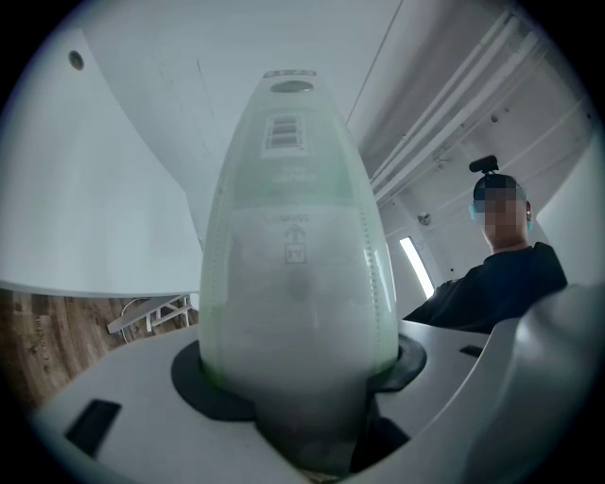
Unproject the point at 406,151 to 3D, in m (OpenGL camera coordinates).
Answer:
(1.078, 0.933, -1.130)

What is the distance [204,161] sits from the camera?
753 mm

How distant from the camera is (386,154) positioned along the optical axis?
179.2cm

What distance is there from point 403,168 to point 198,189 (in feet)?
6.488

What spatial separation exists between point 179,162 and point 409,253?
2.584 meters

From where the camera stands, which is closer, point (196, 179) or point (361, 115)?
point (196, 179)

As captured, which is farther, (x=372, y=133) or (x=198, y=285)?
(x=372, y=133)

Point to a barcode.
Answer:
(285, 135)

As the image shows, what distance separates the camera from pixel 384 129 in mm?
1328

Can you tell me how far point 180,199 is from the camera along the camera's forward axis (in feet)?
1.899

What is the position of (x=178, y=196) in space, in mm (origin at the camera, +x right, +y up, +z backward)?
(-628, 233, -570)

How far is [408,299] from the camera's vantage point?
2.288 metres

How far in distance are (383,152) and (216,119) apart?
2.241 metres

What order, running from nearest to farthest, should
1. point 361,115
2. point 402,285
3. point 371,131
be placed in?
point 361,115, point 371,131, point 402,285

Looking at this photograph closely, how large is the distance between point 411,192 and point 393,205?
1.424ft

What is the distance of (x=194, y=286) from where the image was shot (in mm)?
412

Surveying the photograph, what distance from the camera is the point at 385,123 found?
4.028 ft

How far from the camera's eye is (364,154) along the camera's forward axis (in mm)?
1724
